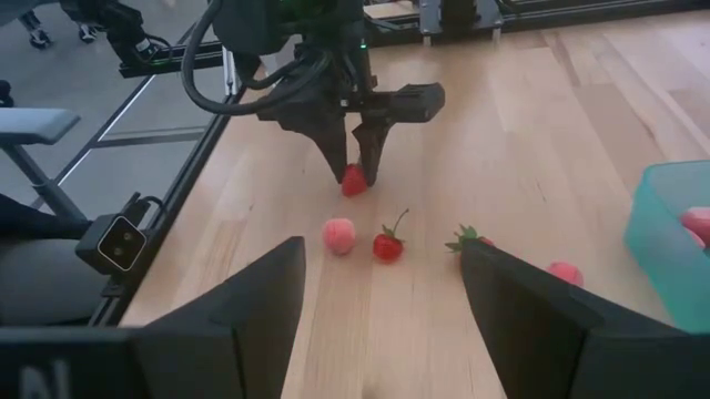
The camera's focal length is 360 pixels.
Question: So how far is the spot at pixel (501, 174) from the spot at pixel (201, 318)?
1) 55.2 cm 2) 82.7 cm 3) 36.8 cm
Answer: 3

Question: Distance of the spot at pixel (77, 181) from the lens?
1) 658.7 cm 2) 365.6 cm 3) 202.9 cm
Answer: 3

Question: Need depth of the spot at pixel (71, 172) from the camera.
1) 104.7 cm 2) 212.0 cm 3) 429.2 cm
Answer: 2

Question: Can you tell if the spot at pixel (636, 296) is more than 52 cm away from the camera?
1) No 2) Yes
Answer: 1

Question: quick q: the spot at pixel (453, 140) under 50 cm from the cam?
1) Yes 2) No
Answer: 1

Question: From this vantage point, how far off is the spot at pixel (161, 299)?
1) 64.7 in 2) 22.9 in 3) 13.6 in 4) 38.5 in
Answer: 3

